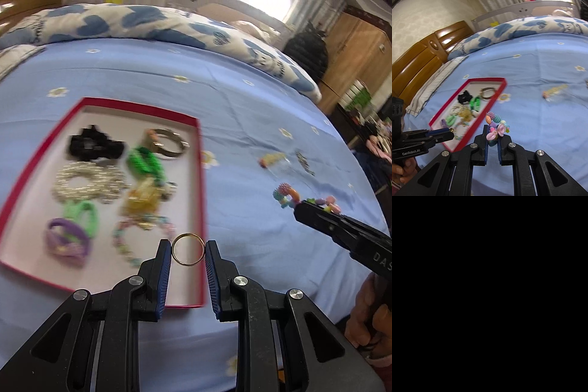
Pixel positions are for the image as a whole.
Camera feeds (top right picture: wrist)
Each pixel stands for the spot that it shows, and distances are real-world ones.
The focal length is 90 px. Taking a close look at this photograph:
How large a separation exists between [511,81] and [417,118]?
0.611 m

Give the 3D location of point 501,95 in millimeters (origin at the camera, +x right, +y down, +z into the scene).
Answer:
(39, -8, 300)

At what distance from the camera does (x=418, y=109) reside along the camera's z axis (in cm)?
52.2

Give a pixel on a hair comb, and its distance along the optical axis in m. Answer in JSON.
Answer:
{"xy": [554, 90], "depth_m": 0.217}

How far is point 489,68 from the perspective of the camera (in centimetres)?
48.5

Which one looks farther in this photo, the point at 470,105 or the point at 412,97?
the point at 412,97

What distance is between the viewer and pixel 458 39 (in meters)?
1.241

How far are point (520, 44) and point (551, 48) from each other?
25.2 centimetres

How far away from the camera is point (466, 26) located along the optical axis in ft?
4.418

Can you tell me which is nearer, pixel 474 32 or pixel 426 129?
pixel 426 129

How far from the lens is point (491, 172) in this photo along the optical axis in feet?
0.467

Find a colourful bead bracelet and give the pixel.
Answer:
[495,123]

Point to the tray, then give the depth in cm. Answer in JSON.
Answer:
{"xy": [474, 129], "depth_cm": 23.2}

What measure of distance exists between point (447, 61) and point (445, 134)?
1217mm

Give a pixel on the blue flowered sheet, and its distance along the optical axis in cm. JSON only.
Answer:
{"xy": [550, 117], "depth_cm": 17.7}

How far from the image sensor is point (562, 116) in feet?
0.534

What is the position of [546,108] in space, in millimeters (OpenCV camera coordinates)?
(141, 24, 197)

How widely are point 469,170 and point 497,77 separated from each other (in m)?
0.322

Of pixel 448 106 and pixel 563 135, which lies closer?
pixel 563 135

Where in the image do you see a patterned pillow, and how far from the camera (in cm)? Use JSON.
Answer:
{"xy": [527, 33], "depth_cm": 62.9}

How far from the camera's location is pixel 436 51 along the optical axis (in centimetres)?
98.0

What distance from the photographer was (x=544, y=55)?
362 millimetres
